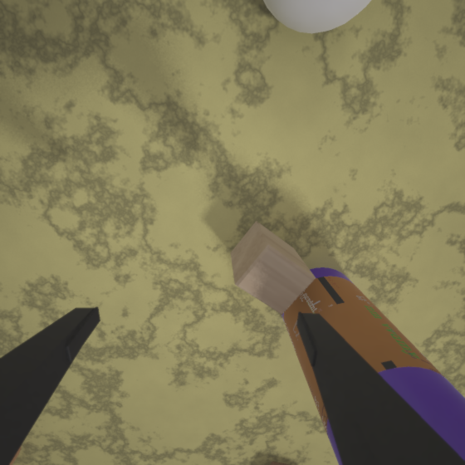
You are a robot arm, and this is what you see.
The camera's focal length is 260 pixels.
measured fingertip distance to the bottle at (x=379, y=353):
91 mm
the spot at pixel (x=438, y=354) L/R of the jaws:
right
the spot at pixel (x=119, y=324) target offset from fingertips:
80 mm to the left / 78 mm down / 93 mm forward
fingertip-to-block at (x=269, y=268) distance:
61 mm
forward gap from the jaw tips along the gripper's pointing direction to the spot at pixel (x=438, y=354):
108 mm
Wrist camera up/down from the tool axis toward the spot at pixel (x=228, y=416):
down
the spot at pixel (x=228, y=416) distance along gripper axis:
96 mm
